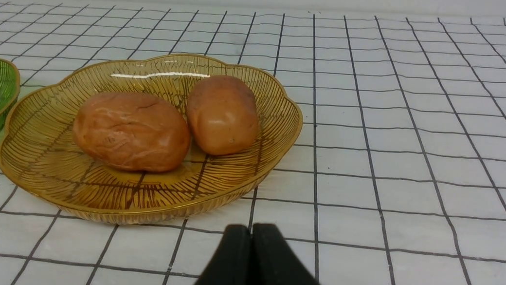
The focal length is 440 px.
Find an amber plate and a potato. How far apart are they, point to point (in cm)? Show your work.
Amber plate: pixel (103, 194), depth ≈ 35.2 cm
Potato: pixel (129, 127), depth ≈ 33.5 cm
Difference in the image plane ≈ 5.8 cm
Depth difference = 35.2 − 33.5 = 1.7 cm
Total distance = √(difference in the image plane² + depth difference²) = √(5.8² + 1.7²) = 6.0 cm
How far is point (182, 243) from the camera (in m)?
0.311
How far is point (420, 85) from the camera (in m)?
0.507
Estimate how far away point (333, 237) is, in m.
0.315
